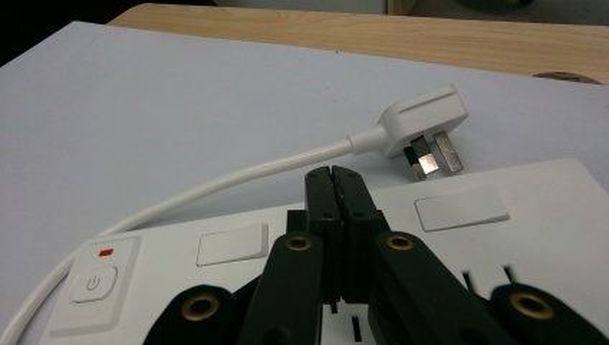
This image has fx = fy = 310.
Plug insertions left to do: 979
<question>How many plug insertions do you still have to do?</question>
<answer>979 insertions</answer>
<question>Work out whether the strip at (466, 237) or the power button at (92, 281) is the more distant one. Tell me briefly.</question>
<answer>The power button is more distant.</answer>
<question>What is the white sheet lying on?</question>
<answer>The white sheet is lying on a wooden table.</answer>
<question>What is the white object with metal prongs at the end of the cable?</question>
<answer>A power plug</answer>
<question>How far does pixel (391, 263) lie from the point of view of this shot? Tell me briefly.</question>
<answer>That's 6.4 cm.</answer>
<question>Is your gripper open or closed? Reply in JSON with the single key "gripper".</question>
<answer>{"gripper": "closed"}</answer>
